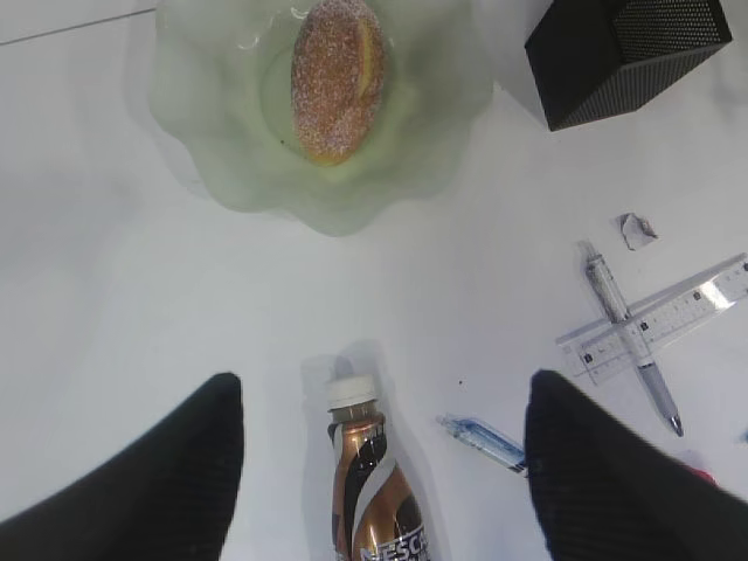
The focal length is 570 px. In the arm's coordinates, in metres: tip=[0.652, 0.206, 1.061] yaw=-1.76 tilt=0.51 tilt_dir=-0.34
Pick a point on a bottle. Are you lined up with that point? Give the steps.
Bottle: pixel (378, 523)
Going straight down, the gripper lands at: (343, 361)
Offset right in the picture ≈ 0.020 m
Offset up in the picture ≈ -0.090 m
Picture right, in the arm's axes = (cos(yaw), sin(yaw)) = (cos(-1.76), sin(-1.76)) = (-0.188, -0.982)
Picture up, in the arm's axes = (-sin(yaw), cos(yaw)) = (0.982, -0.188)
Move = offset right * picture right + offset up * picture up = 0.020 * (-0.188, -0.982) + (-0.090) * (0.982, -0.188) = (-0.092, -0.003) m
Goal = tip + move = (0.652, 0.206) + (-0.092, -0.003) = (0.560, 0.203) m
Distance to move = sqrt((-0.092)^2 + (-0.003)^2) = 0.092 m
Lined up (within 0.02 m)? 0.092 >= 0.02, so no
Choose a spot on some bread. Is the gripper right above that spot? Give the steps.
Bread: pixel (339, 52)
Going straight down, the gripper lands at: (343, 361)
Offset right in the picture ≈ -0.007 m
Offset up in the picture ≈ 0.193 m
Picture right, in the arm's axes = (cos(yaw), sin(yaw)) = (cos(-1.76), sin(-1.76)) = (-0.188, -0.982)
Picture up, in the arm's axes = (-sin(yaw), cos(yaw)) = (0.982, -0.188)
Move = offset right * picture right + offset up * picture up = -0.007 * (-0.188, -0.982) + 0.193 * (0.982, -0.188) = (0.191, -0.029) m
Goal = tip + move = (0.652, 0.206) + (0.191, -0.029) = (0.843, 0.177) m
Distance to move = sqrt(0.191^2 + (-0.029)^2) = 0.193 m
Lined up (within 0.02 m)? 0.193 >= 0.02, so no
